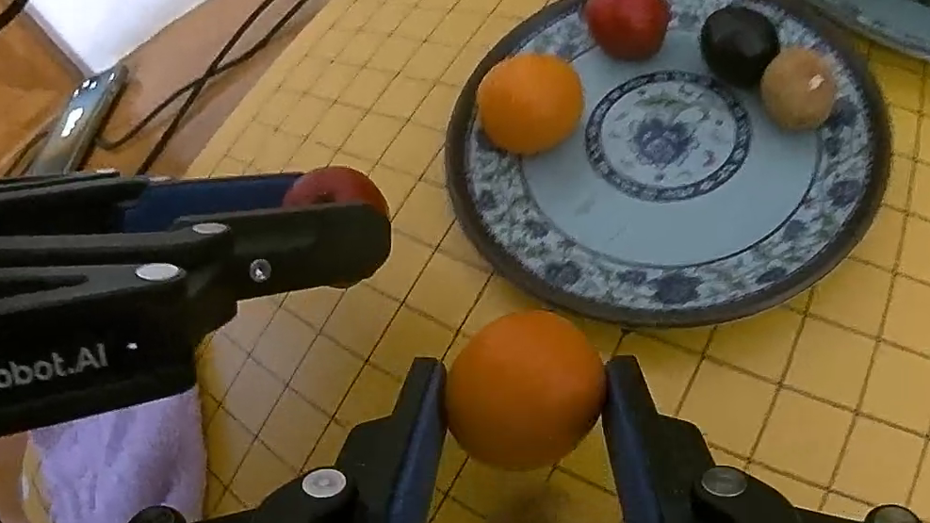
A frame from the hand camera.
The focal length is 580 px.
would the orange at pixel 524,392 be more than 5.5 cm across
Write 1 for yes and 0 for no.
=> 0
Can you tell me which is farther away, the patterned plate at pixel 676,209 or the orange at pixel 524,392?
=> patterned plate
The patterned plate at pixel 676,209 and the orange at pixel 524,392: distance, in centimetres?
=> 9.1
